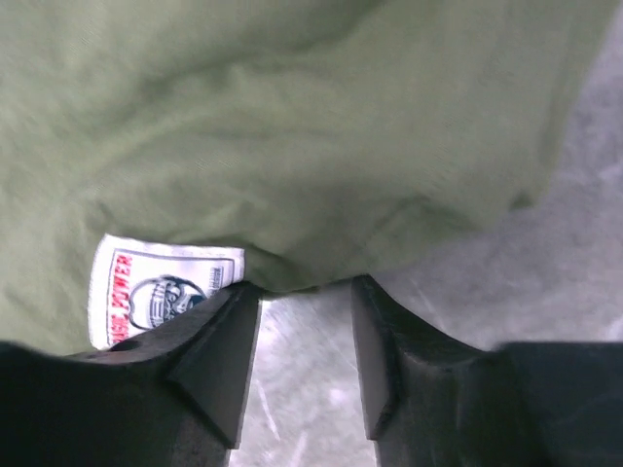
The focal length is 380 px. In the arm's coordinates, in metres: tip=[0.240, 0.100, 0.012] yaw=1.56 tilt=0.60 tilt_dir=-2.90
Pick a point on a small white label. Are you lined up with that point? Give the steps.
Small white label: at (146, 284)
Going straight down, the gripper lands at: (305, 278)
Offset right in the image ~ -0.051 m
Offset up in the image ~ 0.004 m
Image right, in the arm's axes = (cos(yaw), sin(yaw)) = (cos(1.56), sin(1.56)) = (0.011, 1.000)
Image up, in the arm's axes = (-sin(yaw), cos(yaw)) = (-1.000, 0.011)
Move = offset right * image right + offset up * image up = -0.051 * (0.011, 1.000) + 0.004 * (-1.000, 0.011) = (-0.005, -0.051) m
Goal = tip + move = (0.240, 0.100) + (-0.005, -0.051) = (0.235, 0.049) m
Length of the move = sqrt((-0.005)**2 + (-0.051)**2) = 0.051 m
Lined up (within 0.02 m)? 0.051 >= 0.02, so no
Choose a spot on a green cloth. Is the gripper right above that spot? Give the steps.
Green cloth: at (327, 136)
Going straight down, the gripper lands at: (305, 278)
Offset right in the image ~ 0.009 m
Offset up in the image ~ 0.054 m
Image right, in the arm's axes = (cos(yaw), sin(yaw)) = (cos(1.56), sin(1.56)) = (0.011, 1.000)
Image up, in the arm's axes = (-sin(yaw), cos(yaw)) = (-1.000, 0.011)
Move = offset right * image right + offset up * image up = 0.009 * (0.011, 1.000) + 0.054 * (-1.000, 0.011) = (-0.054, 0.010) m
Goal = tip + move = (0.240, 0.100) + (-0.054, 0.010) = (0.186, 0.110) m
Length of the move = sqrt((-0.054)**2 + 0.010**2) = 0.055 m
Lined up (within 0.02 m)? 0.055 >= 0.02, so no
